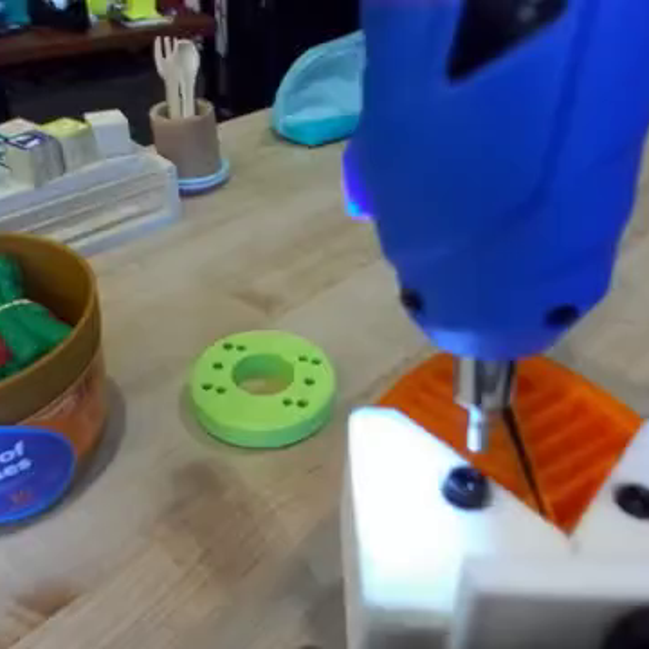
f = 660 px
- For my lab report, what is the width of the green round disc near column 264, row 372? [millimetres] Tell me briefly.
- 85 mm or so.
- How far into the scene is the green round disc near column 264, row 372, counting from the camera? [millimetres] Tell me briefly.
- Close to 413 mm.
